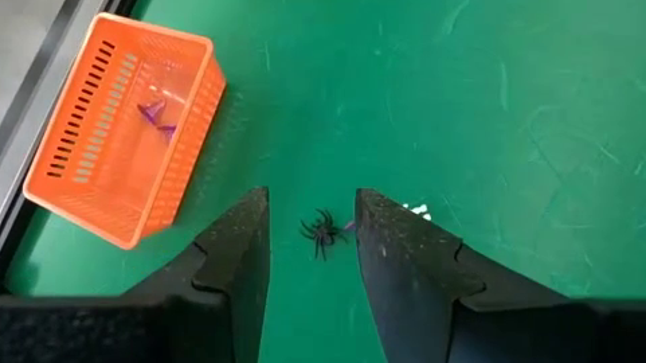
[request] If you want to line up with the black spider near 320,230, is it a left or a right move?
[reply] right
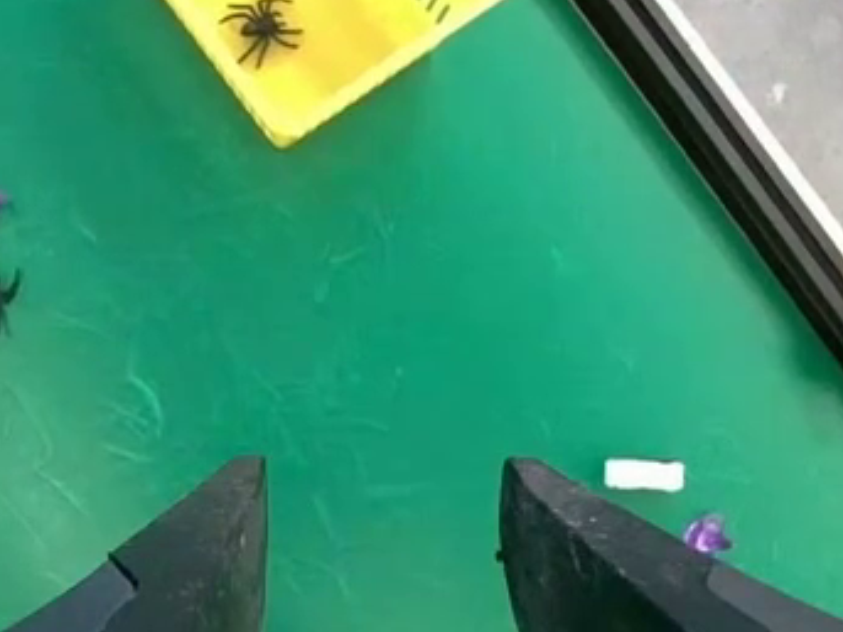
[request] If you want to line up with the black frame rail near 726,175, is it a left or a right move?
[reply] right
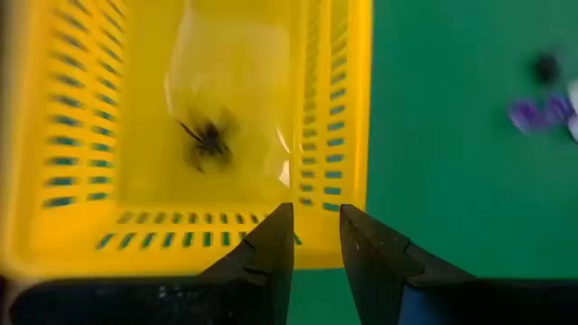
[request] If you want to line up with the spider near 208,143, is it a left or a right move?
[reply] left
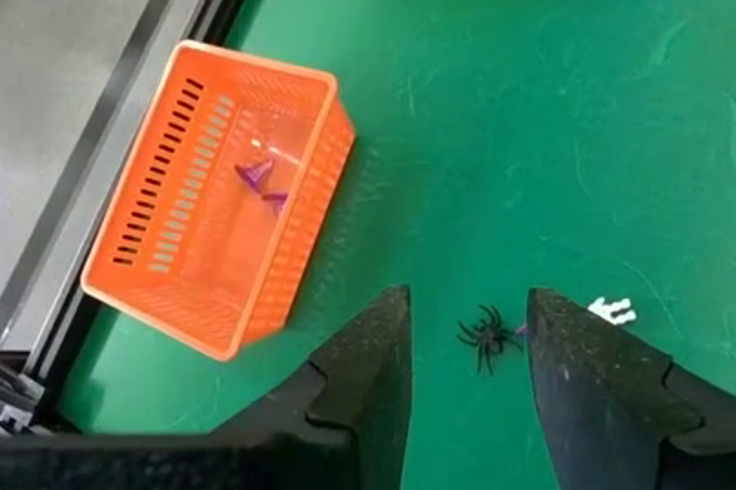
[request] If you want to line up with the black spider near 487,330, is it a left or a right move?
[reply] right
